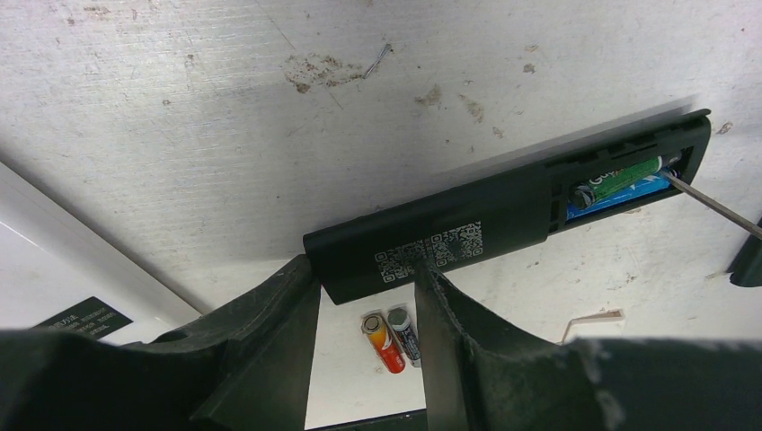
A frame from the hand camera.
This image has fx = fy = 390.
Judged from the camera's view, is the sentence 'the green battery at (x=601, y=186) is not on the gripper's left' true or false? true
Which appears later when sweeping across the photo from left to right, the reddish-orange battery at (x=376, y=332) or the green battery at (x=601, y=186)? the green battery
A person facing the same way as the camera: which side of the reddish-orange battery at (x=376, y=332) is the blue battery at (x=654, y=183) on for them, right or left? right
Which way should a virtual pan shift the view, left or right, so that the blue battery at (x=654, y=183) drifts toward the centre? right
